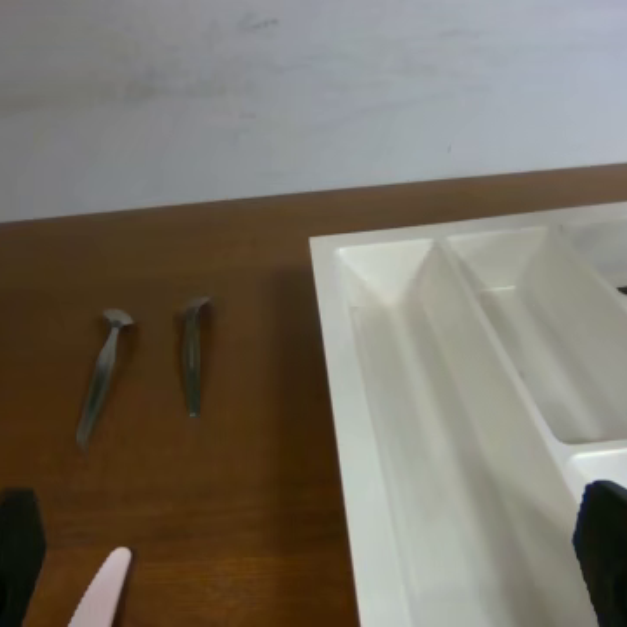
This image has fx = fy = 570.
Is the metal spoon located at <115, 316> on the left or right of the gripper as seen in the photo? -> Left
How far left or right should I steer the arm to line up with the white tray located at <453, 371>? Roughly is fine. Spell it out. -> Right: nine centimetres
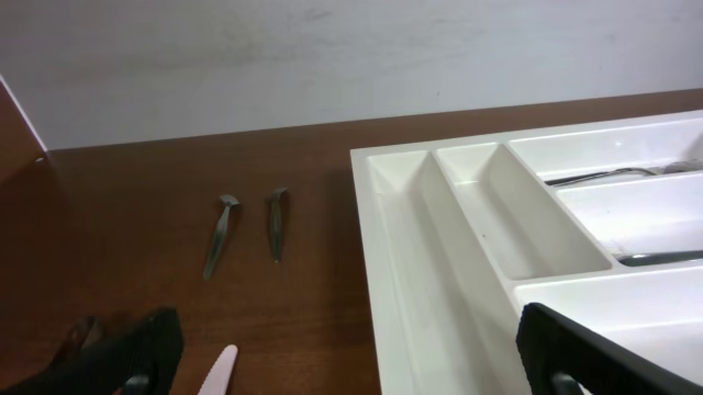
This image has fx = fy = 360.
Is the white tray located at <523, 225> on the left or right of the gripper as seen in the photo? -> Right
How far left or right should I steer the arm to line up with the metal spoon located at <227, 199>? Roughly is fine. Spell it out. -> Left: fifteen centimetres
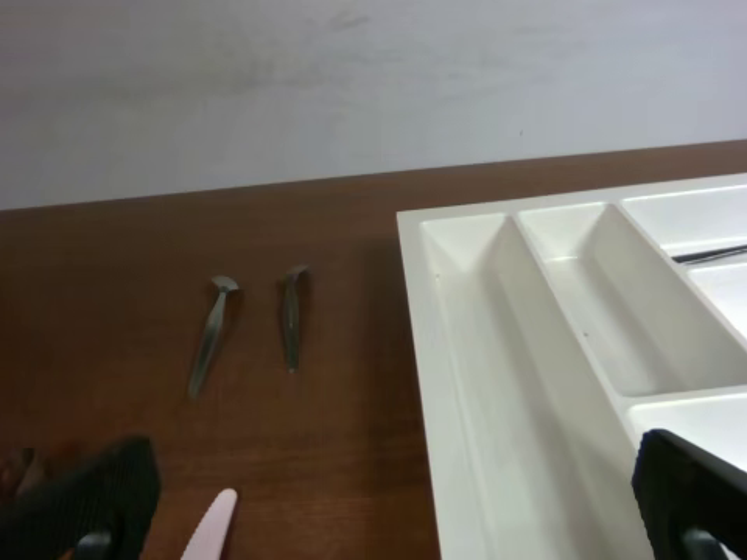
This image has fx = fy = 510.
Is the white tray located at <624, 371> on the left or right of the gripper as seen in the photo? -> Right
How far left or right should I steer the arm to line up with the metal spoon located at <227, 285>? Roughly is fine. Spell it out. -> Left: fifteen centimetres
